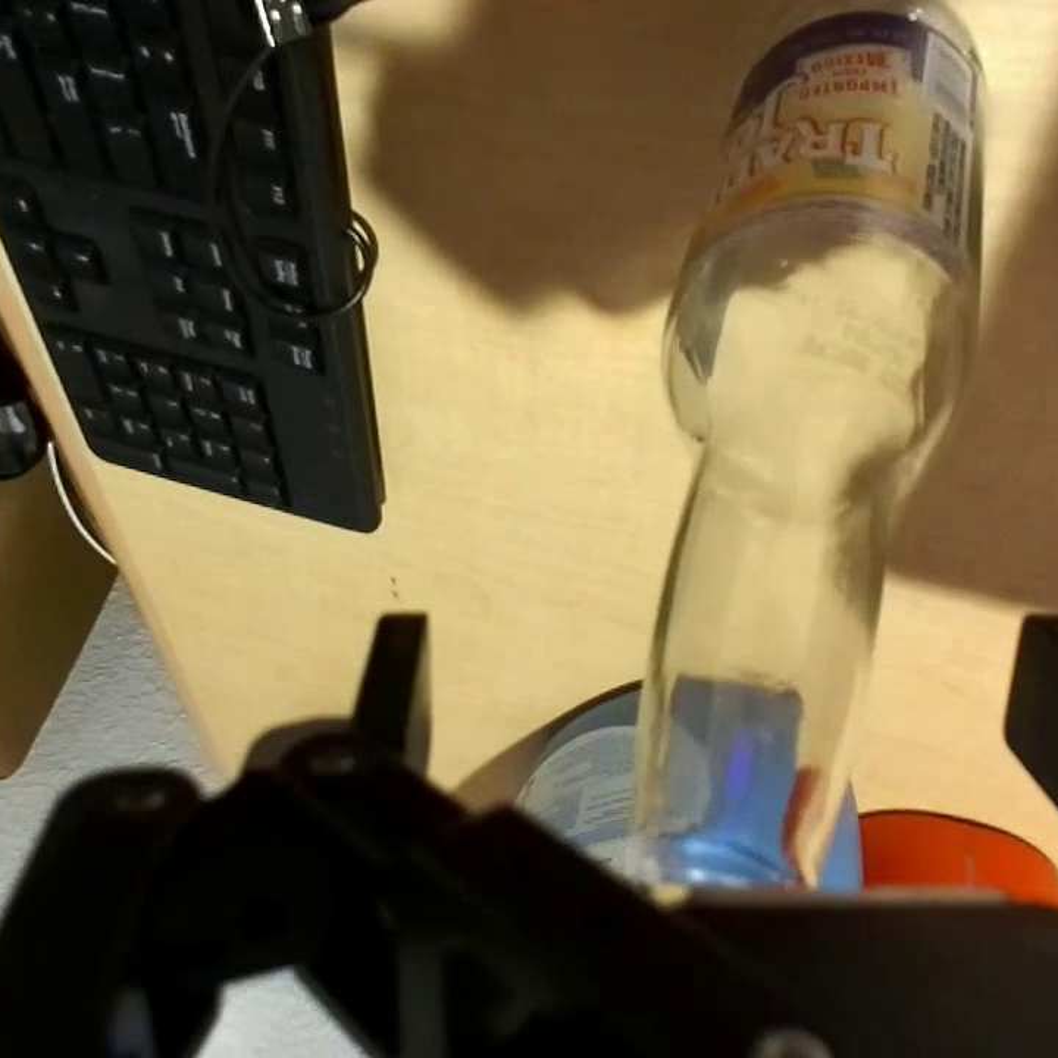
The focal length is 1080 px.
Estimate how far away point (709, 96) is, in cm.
29.6
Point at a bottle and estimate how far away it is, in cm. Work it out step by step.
Position in the image: (822, 310)
Endpoints: (674, 412), (917, 472)
Span in pixels = sqrt((917 - 674)^2 + (472 - 412)^2) = 250 px
True span ≈ 4.7 cm
Depth = focal length * true span / span in pixels = 1080 * 4.7 / 250 = 20.3 cm
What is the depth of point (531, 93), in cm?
31.0
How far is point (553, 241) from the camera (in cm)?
34.6
